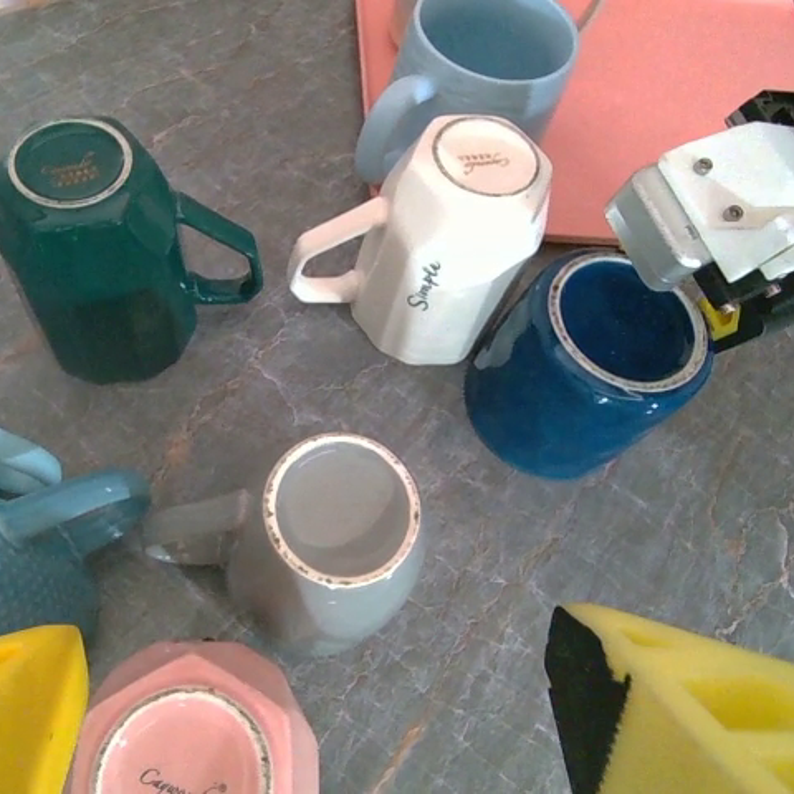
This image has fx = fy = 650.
the base-up white mug @ [447, 232] side relative to gripper (left/right)	right
the base-up pink mug @ [199, 745] alignment move from the tool axis	left: 3 cm, then down: 9 cm
the dark blue mug @ [588, 364] approach-axis distance ahead of gripper	18 cm
forward TCP travel left to the base-up pink mug @ [199, 745]	5 cm
the base-up white mug @ [447, 232] forward distance from tips along the approach axis	21 cm
left/right shift for the dark blue mug @ [588, 364]	right: 11 cm
